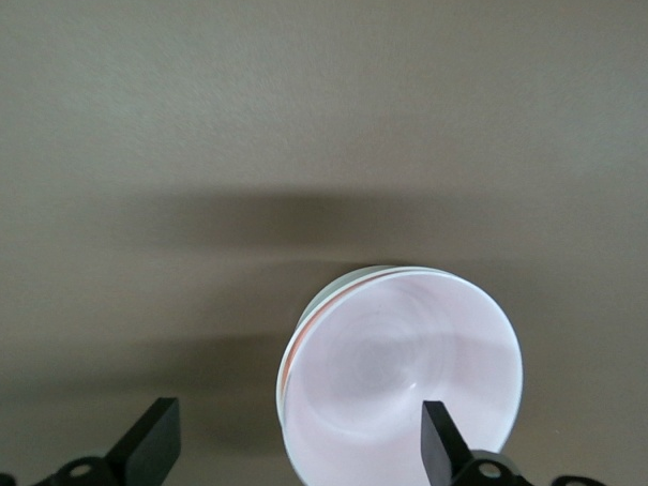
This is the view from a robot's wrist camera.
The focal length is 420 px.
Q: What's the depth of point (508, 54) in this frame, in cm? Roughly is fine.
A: 22 cm.
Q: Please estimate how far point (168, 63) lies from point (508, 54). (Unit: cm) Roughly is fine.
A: 18 cm.
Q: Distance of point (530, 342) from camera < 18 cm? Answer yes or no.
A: No.
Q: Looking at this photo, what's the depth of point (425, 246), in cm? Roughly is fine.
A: 24 cm.
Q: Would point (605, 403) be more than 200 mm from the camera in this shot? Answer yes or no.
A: Yes.
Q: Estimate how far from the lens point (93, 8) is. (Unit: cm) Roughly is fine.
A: 19 cm.
